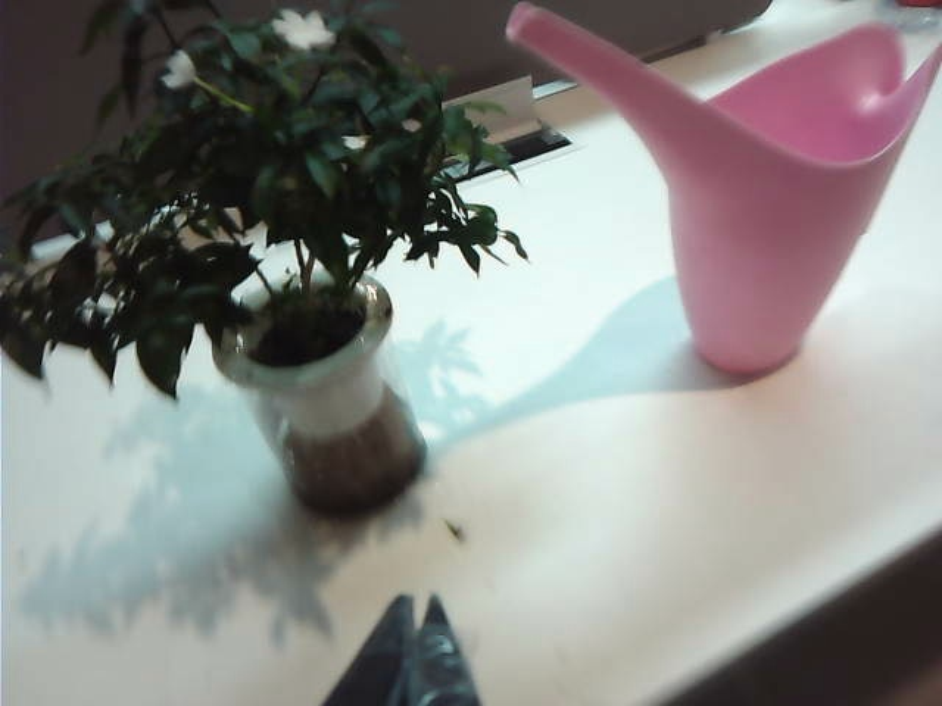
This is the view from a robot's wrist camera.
From the fingertips, how far forward (along the gripper axis) is the plant? In inches, please. Tell me briefly. -> 10.7 inches along the approach axis.
how much to move the arm left or right and up or down so it lines up with the plant
In inches, please. Answer in a sentence. -> Jog 3.4 inches to the left and 0.8 inches up.
